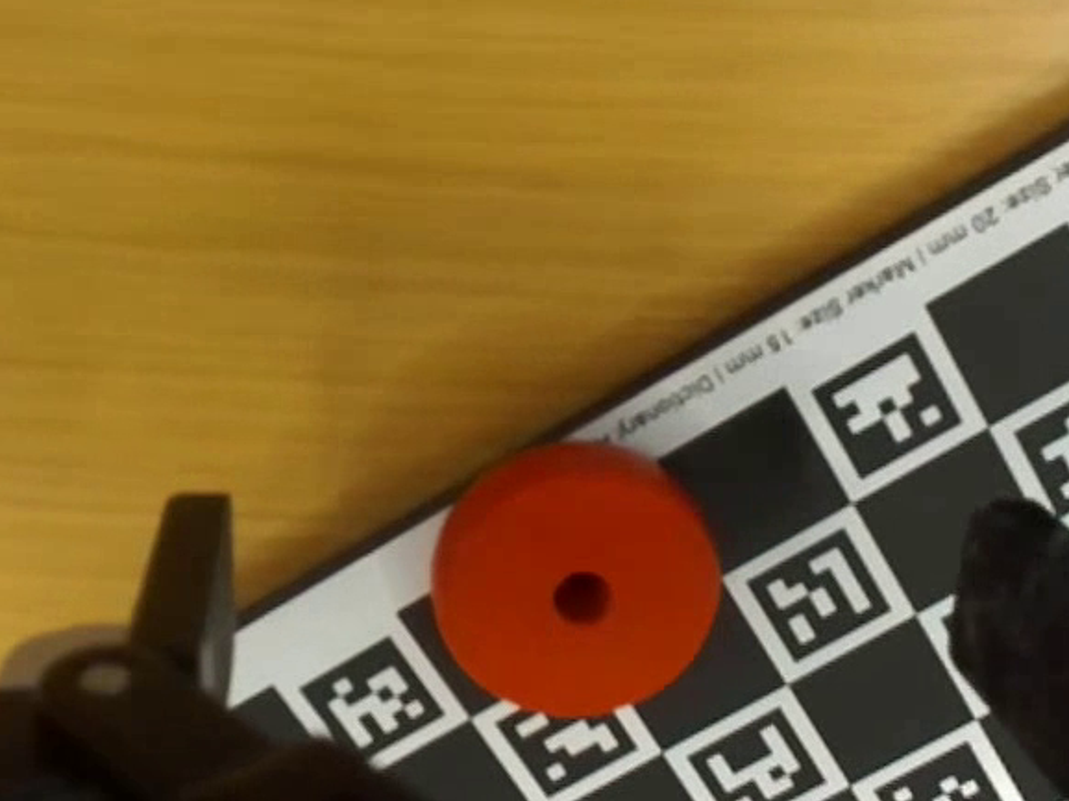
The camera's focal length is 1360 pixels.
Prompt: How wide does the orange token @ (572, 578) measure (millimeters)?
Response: 37 mm

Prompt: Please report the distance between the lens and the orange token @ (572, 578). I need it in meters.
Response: 0.181 m

